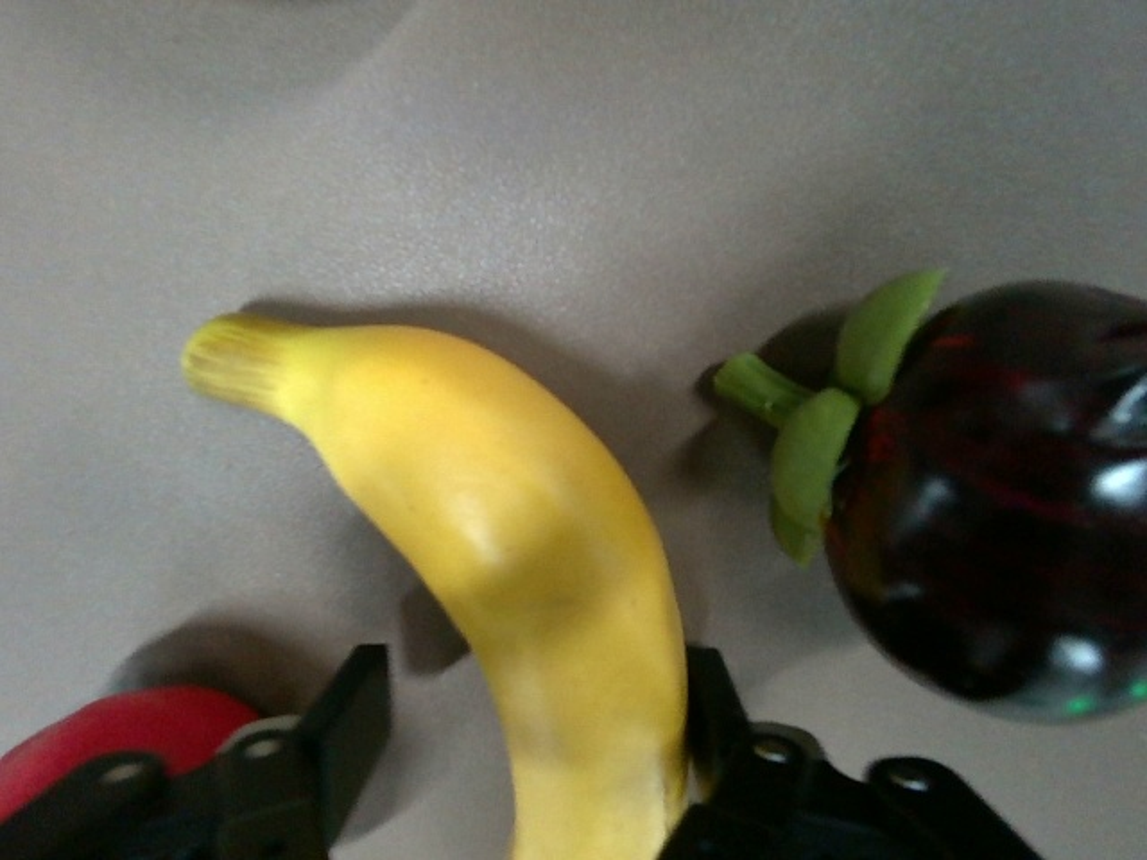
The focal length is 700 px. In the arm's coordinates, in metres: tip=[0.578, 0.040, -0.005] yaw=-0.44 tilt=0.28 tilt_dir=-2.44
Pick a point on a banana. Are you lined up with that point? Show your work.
Banana: pixel (520, 520)
Spot straight below the gripper: (535, 700)
Error right in the picture ~ 0.007 m (measured parallel to the ground, though from here the point appears left of the landing spot)
Error up in the picture ~ 0.065 m
Picture right, in the arm's axes = (cos(yaw), sin(yaw)) = (cos(-0.44), sin(-0.44)) = (0.905, -0.426)
Picture up, in the arm's axes = (-sin(yaw), cos(yaw)) = (0.426, 0.905)
Move = error right * picture right + error up * picture up = 0.007 * (0.905, -0.426) + 0.065 * (0.426, 0.905) = (0.034, 0.056) m
New position = tip + move = (0.578, 0.040) + (0.034, 0.056) = (0.612, 0.096) m
Length of the move = sqrt(0.034**2 + 0.056**2) = 0.066 m
Lined up (within 0.02 m)? 0.066 >= 0.02, so no
